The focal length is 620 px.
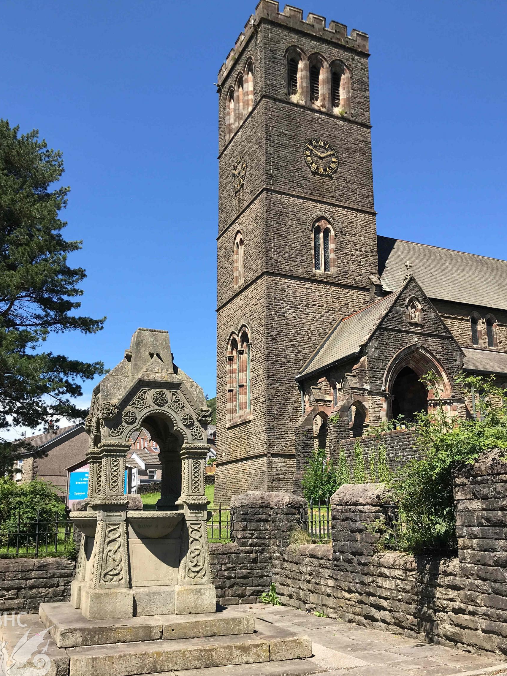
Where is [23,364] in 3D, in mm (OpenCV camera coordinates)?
(-6651, 768, 18137)

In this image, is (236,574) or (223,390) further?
(223,390)

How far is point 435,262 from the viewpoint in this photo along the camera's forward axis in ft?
105

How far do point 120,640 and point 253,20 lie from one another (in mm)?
28925

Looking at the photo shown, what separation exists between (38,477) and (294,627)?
33.7 m

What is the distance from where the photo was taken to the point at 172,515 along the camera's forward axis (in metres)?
7.64

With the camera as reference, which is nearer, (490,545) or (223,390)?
(490,545)

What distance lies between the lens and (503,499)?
6668 mm

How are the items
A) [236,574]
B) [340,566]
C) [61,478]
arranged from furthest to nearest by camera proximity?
[61,478] > [236,574] > [340,566]

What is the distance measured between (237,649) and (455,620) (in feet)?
8.64

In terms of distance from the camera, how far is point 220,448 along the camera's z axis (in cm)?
2854

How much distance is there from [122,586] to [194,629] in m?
0.99

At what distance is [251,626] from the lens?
7.19 meters

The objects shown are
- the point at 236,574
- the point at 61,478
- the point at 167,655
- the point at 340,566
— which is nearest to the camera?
the point at 167,655

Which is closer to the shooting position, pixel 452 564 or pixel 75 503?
pixel 452 564

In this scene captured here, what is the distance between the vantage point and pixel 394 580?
27.7 feet

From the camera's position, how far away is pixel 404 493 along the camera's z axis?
8.44 metres

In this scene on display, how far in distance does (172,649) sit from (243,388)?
21166 mm

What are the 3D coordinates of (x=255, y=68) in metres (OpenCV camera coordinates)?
(0.09, -12.41, 28.88)

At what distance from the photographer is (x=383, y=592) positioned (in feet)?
28.4

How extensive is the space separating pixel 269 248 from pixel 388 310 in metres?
6.06

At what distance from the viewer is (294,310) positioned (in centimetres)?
2602

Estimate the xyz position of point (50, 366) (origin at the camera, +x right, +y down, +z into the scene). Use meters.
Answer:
(-6.55, 0.92, 20.21)
